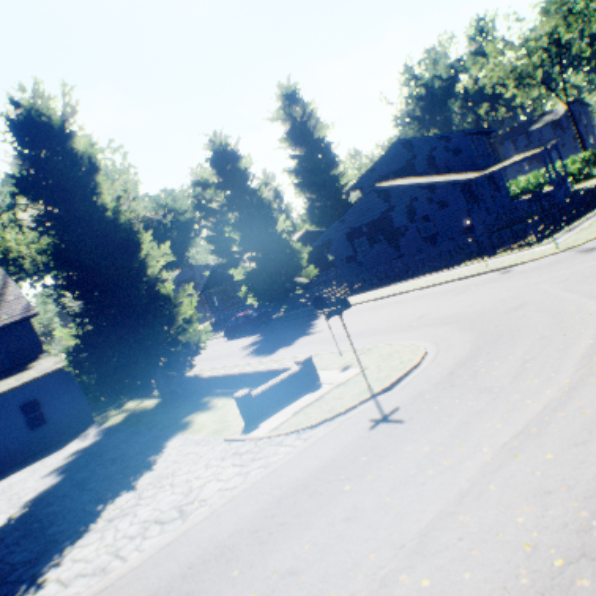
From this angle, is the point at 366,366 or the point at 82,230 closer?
the point at 366,366

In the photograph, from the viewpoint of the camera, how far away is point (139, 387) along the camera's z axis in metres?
21.8

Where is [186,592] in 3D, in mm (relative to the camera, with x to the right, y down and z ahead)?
(-1682, 4396, 7357)

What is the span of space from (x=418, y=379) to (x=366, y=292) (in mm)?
21194

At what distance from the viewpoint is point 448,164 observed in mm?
44538

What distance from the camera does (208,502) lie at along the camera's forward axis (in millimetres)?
10229

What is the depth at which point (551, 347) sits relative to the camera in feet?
38.3

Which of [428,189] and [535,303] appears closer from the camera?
[535,303]

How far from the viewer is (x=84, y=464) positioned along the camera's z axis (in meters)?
17.7

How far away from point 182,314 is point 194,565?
1607 cm

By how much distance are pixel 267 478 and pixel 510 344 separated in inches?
270

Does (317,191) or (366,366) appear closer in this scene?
(366,366)

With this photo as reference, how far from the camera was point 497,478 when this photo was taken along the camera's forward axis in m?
7.43

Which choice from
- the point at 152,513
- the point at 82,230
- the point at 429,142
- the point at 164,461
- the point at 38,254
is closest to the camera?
the point at 152,513

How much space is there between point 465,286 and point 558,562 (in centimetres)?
1833

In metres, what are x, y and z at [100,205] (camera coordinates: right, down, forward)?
(-8.86, -4.10, 21.77)

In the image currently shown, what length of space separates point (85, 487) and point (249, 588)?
32.4 feet

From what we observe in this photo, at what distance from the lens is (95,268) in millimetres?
21939

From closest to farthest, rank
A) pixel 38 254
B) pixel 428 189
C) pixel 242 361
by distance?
1. pixel 242 361
2. pixel 428 189
3. pixel 38 254

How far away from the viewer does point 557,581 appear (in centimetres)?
529

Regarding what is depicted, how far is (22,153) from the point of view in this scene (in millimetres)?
21668

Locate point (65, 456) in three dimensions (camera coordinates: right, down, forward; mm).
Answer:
(-9851, 6687, 20357)

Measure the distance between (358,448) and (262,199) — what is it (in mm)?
32504
